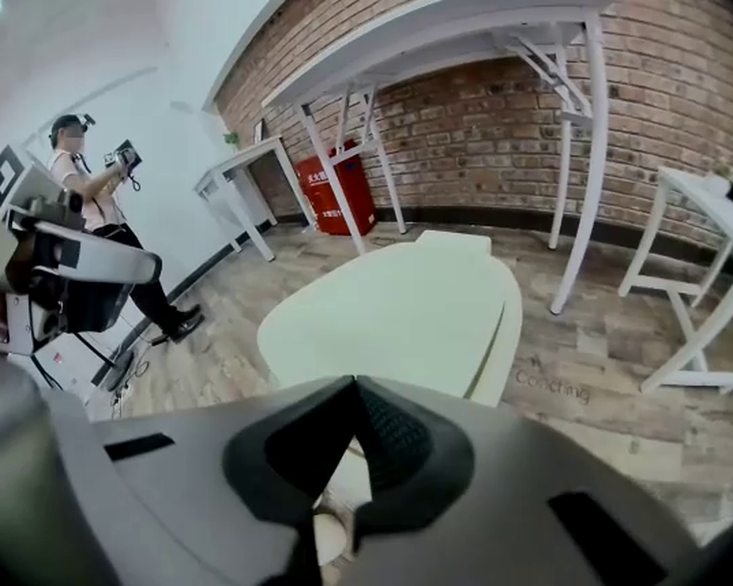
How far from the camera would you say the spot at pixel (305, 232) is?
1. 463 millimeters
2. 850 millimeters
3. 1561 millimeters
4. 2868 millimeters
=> 3
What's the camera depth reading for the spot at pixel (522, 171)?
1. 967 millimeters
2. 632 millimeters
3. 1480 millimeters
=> 2
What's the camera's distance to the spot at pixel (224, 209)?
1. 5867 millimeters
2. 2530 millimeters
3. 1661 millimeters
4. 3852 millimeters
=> 3
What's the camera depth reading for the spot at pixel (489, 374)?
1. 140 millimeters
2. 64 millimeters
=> 1
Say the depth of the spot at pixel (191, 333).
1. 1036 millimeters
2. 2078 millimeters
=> 1
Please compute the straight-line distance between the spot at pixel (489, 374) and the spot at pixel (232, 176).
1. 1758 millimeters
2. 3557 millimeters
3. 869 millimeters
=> 1
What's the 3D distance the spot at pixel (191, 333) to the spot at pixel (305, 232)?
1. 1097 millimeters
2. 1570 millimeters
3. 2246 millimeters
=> 1
